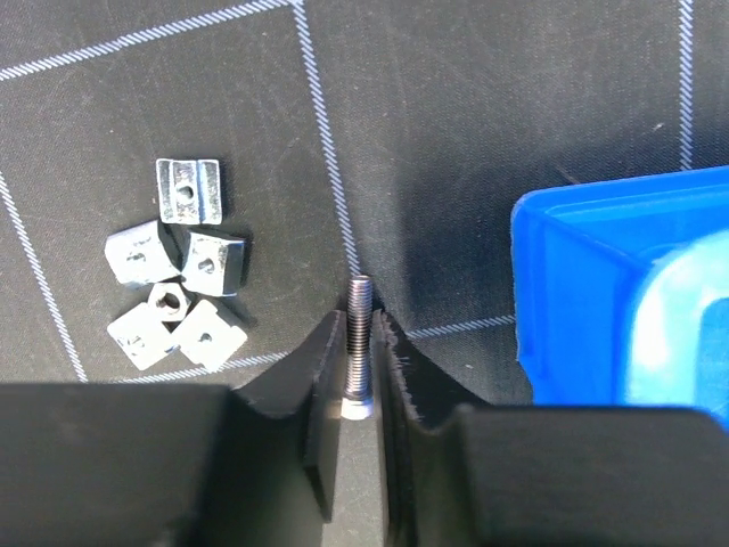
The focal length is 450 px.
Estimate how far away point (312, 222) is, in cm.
14.2
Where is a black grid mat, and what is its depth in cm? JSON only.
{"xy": [457, 138], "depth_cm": 13.3}
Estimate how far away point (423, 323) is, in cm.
15.0
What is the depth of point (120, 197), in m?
0.143
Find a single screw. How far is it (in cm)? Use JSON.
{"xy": [359, 349], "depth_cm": 14.8}
